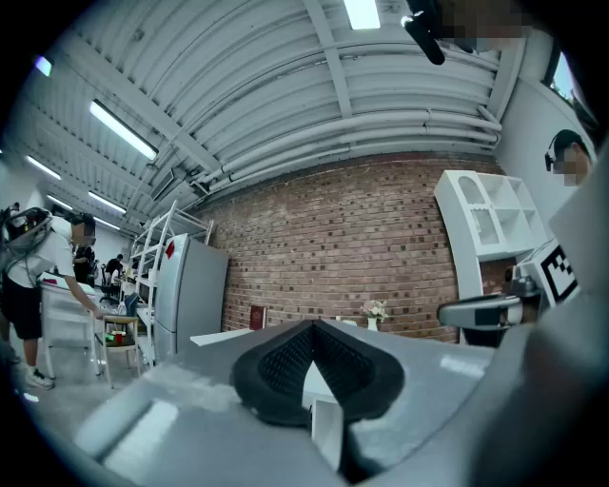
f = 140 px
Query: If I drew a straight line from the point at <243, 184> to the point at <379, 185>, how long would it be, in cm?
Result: As the crow flies, the point at <243, 184> to the point at <379, 185> is 180.3 centimeters.
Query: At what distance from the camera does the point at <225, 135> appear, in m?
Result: The depth of the point at <225, 135> is 1.428 meters.
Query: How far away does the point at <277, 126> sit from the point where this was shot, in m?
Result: Relative to the camera, the point at <277, 126> sits at a depth of 1.394 meters.
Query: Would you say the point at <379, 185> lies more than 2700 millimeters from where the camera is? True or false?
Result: False
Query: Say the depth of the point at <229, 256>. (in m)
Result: From the viewpoint of this photo, the point at <229, 256> is 1.589 meters away.
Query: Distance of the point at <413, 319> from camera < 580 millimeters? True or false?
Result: False
